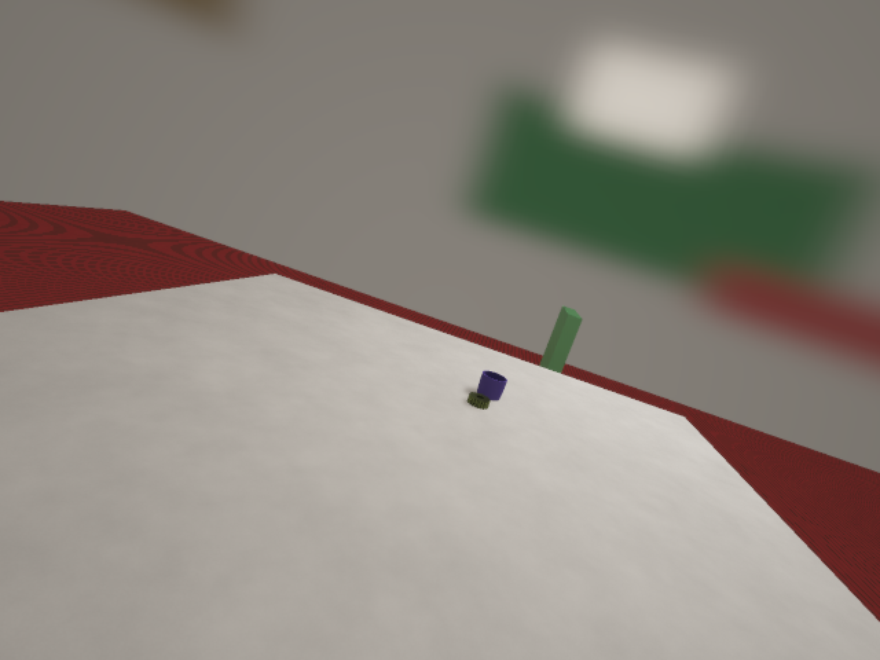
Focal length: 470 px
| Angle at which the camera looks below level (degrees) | 13 degrees |
